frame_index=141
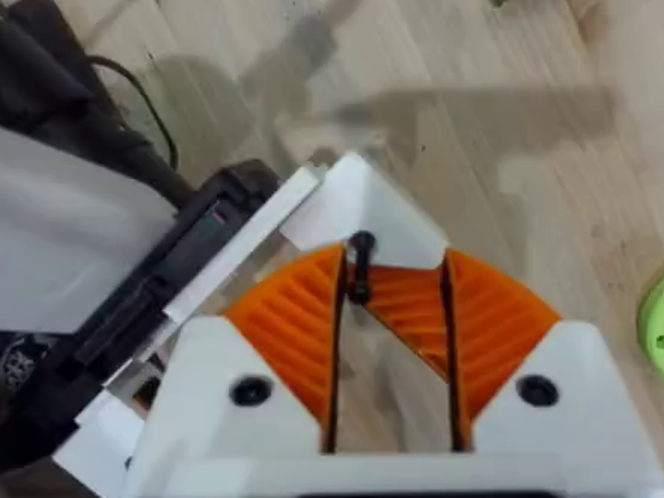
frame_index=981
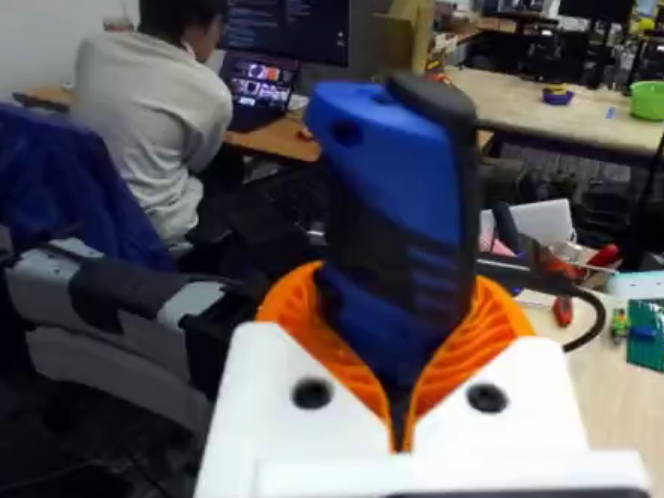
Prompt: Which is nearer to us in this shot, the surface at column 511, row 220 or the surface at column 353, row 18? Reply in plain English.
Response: I'd say the surface at column 511, row 220.

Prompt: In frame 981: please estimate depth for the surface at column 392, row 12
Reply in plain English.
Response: Its depth is about 229 centimeters.

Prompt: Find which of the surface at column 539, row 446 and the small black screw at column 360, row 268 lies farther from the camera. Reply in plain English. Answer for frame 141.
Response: The farther one is the small black screw at column 360, row 268.

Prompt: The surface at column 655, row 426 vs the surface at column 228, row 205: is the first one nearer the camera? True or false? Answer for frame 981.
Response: true

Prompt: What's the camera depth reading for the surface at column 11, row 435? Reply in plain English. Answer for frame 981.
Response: Roughly 167 centimeters from the viewpoint.

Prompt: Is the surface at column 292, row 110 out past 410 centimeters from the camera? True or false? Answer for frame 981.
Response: false

